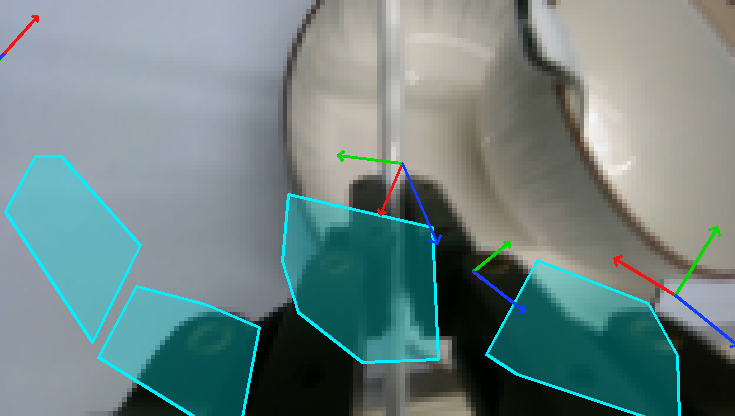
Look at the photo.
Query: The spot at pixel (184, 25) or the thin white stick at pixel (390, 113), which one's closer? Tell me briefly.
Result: The thin white stick at pixel (390, 113) is closer to the camera.
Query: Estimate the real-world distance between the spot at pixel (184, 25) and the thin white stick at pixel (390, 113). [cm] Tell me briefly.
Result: It comes to 9 cm.
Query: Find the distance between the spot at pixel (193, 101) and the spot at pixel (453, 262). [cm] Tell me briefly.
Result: Somewhere around 12 cm.
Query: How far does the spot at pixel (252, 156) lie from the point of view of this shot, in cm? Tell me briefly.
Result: It's about 14 cm away.
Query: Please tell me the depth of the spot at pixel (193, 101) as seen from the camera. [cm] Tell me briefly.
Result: I'd say 14 cm.
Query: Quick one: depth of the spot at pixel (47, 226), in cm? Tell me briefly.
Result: About 11 cm from the camera.
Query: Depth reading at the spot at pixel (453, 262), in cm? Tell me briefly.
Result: 8 cm or so.
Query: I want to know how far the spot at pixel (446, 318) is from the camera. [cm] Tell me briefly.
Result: Approximately 8 cm.
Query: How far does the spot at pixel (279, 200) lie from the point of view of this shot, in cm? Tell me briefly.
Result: 14 cm from the camera.
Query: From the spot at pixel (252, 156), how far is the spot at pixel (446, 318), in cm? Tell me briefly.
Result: I'd say 10 cm.
